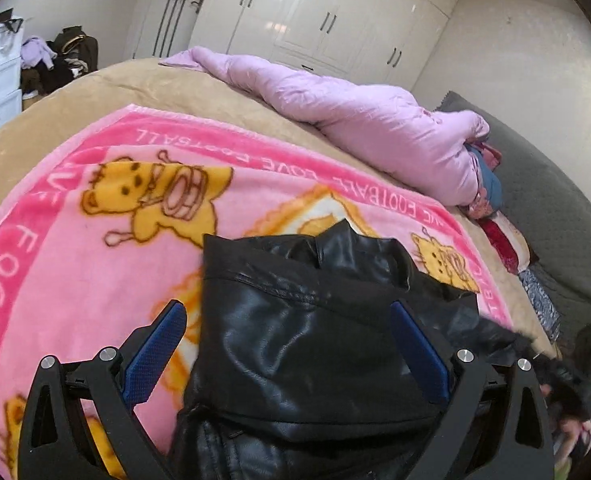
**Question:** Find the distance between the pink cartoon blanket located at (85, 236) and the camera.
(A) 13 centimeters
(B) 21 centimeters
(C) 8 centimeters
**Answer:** (B) 21 centimeters

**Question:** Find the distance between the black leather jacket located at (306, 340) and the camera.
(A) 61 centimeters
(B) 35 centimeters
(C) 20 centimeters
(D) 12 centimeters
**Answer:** (C) 20 centimeters

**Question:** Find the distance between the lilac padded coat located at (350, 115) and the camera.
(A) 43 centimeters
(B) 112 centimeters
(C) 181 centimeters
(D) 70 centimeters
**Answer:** (D) 70 centimeters

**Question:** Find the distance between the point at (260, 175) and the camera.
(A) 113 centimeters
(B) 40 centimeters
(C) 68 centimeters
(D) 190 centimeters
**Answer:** (B) 40 centimeters

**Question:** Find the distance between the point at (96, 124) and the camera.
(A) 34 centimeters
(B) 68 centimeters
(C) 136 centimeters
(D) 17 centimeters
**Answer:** (A) 34 centimeters

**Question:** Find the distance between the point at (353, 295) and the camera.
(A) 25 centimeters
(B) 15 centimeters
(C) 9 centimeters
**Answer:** (A) 25 centimeters

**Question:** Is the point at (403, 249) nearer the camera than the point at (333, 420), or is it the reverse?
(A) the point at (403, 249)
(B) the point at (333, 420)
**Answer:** (B) the point at (333, 420)

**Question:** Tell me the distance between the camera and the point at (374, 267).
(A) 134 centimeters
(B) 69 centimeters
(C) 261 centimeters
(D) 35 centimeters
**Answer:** (D) 35 centimeters

